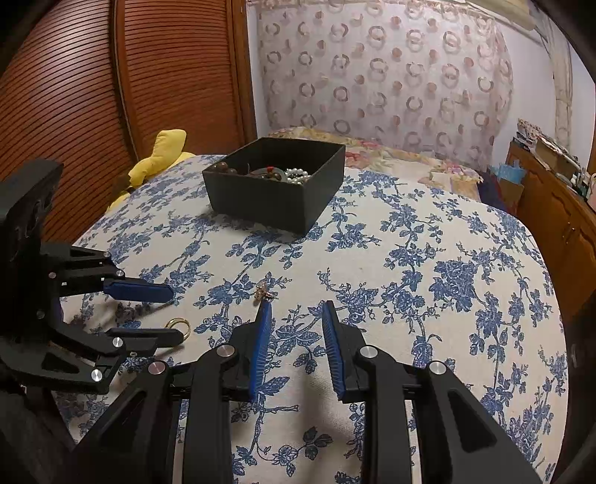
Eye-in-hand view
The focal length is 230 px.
the depth at point [327, 418], in centimeters?
10.9cm
camera to point [183, 156] distance pls
Measure in centimeters.
65.5cm
What is the distance between the camera and point [290, 108], in centimeters?
193.2cm
What's the distance to point [485, 288] from the camera position, in centimeters?
16.2cm
Between point [183, 156] and point [270, 128], what's the distance, in centimeters?
181.4cm
